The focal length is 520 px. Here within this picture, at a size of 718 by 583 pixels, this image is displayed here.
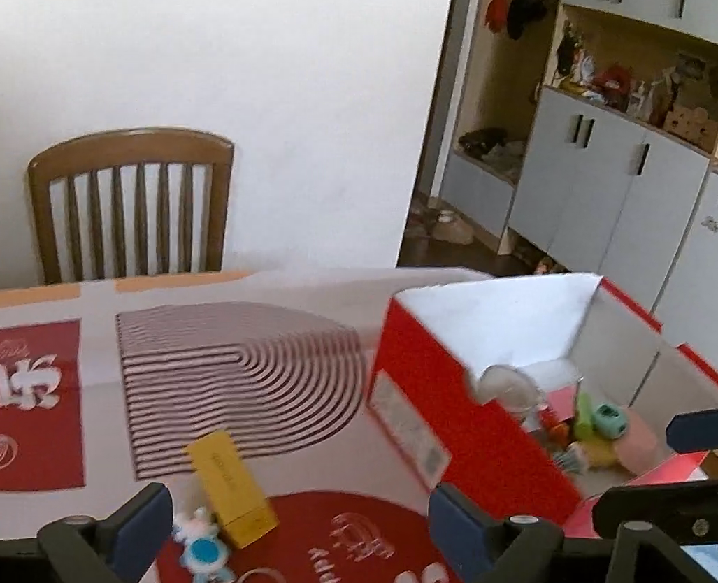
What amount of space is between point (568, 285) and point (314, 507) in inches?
13.32

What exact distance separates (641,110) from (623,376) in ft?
7.447

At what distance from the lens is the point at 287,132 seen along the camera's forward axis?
1.212m

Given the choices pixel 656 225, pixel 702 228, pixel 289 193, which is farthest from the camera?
pixel 656 225

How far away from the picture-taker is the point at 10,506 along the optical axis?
27.1 centimetres

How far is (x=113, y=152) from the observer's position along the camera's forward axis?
100.2cm

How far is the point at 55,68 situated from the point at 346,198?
796 millimetres

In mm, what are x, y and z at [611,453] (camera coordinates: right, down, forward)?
(230, 136, 415)

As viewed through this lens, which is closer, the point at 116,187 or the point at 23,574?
the point at 23,574

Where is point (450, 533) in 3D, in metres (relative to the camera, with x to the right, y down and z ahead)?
(0.024, 0.058, 0.118)

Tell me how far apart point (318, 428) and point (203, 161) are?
86.7 centimetres

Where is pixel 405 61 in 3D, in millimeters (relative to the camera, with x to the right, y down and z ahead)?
(127, -586, 1242)

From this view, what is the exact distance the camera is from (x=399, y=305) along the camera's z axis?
384 millimetres

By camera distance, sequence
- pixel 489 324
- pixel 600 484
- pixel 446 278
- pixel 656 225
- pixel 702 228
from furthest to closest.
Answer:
pixel 656 225 → pixel 702 228 → pixel 446 278 → pixel 489 324 → pixel 600 484

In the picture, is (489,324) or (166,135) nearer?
(489,324)

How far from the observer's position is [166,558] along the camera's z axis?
0.905ft

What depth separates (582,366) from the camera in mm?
555

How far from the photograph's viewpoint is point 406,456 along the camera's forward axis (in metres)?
0.391

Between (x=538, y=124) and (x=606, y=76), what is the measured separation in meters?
0.479

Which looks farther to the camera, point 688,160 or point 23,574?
point 688,160

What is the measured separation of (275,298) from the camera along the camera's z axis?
1.849 ft

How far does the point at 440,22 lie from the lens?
48.11 inches

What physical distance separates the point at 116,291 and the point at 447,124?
2848mm
